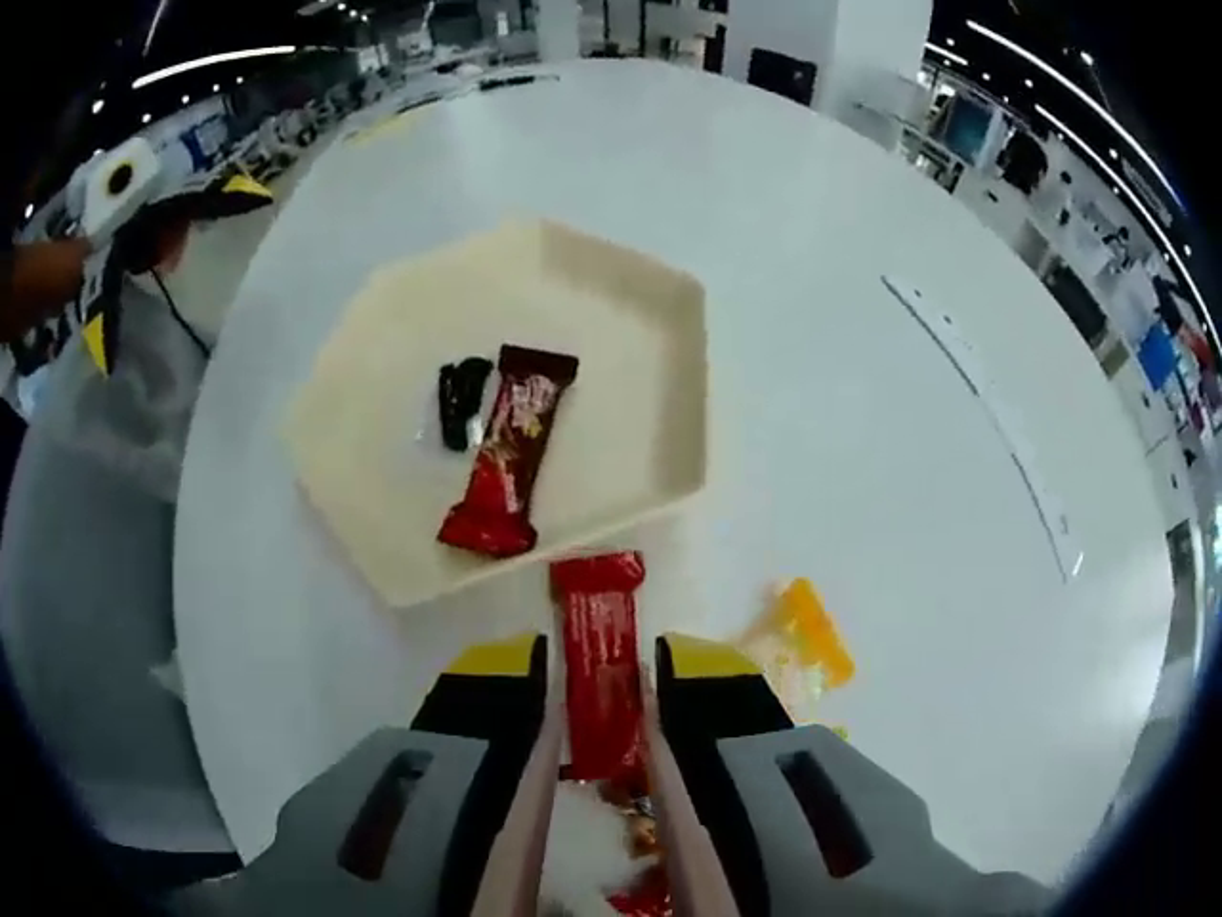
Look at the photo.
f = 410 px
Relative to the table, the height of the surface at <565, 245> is 1.0 in.
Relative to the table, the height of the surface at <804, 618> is 0.6 in.
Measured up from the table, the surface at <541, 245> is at 0.8 in.
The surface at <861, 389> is 0.0 in above the table.
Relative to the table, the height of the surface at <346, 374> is 0.6 in.
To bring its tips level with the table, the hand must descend 0.8 in.
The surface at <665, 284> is 1.1 in above the table.
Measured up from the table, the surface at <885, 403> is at 0.0 in.
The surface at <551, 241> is 1.0 in above the table.
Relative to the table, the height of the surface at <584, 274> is 0.6 in.
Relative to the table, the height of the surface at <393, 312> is 0.6 in.
